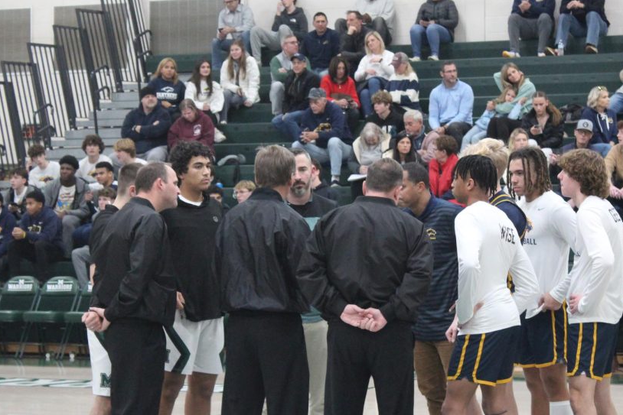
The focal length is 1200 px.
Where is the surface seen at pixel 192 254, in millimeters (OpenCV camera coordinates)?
(-654, 257, 6642)

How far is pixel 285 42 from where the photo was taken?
58.7 feet

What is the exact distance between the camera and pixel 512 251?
19.9 feet

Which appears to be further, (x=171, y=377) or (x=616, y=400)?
(x=616, y=400)

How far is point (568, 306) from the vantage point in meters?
6.23

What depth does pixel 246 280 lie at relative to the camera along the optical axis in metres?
5.96

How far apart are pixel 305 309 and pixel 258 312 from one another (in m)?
0.24

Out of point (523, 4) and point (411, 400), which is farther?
point (523, 4)

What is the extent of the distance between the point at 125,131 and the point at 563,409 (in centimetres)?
1173

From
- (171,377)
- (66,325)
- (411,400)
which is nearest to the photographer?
(411,400)

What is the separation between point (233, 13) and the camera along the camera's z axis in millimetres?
19688

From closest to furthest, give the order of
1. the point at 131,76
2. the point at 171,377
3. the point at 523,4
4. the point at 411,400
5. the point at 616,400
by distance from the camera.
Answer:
the point at 411,400, the point at 171,377, the point at 616,400, the point at 523,4, the point at 131,76

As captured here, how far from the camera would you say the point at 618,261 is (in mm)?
6375

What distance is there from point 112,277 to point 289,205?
1168 mm

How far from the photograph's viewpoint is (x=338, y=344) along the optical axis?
567 cm

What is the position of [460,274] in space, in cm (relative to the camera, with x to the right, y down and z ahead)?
(73, 33, 586)

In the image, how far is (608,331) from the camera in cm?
620

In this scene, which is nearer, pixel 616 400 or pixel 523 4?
pixel 616 400

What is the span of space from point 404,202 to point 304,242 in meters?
0.75

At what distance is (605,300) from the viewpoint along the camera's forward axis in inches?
243

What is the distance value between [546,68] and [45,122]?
26.0ft

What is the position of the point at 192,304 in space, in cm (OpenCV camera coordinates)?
(-66, 54, 670)

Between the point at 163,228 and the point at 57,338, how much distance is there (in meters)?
10.2
